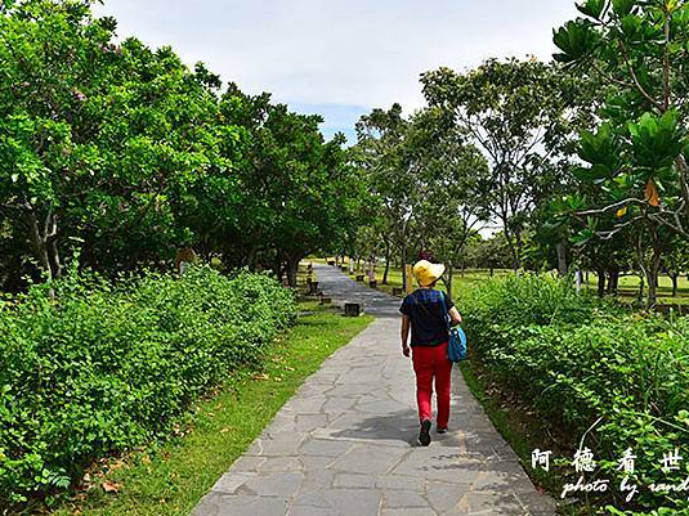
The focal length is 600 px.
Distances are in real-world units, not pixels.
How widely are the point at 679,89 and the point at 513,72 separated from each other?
1137cm

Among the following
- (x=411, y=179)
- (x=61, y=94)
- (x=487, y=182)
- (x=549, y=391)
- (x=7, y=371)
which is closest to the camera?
(x=7, y=371)

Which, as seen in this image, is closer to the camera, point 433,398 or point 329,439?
point 329,439

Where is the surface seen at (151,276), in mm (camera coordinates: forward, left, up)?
(8238, 2615, -244)

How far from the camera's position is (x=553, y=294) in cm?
765

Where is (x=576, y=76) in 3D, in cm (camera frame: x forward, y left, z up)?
(1793, -697, 546)

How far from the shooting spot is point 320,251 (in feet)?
83.7

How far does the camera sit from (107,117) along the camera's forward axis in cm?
1054

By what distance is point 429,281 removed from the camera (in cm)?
585

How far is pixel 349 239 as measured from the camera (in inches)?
874

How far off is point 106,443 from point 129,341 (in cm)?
83

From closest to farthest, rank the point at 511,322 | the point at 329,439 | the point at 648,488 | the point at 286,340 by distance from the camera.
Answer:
the point at 648,488
the point at 329,439
the point at 511,322
the point at 286,340

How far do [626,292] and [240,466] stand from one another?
35.1 m

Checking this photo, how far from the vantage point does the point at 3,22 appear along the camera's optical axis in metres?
8.61

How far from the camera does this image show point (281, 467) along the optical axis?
16.4 ft

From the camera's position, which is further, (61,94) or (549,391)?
(61,94)

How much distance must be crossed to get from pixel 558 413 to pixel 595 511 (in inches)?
56.3

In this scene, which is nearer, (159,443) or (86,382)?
(86,382)

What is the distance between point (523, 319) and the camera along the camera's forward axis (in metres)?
7.09

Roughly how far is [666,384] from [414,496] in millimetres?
1917

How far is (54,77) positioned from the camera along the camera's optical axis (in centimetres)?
980

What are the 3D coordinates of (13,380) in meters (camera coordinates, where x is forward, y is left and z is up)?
(4.06, 2.19, -0.81)

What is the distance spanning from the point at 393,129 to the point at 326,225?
50.4 feet
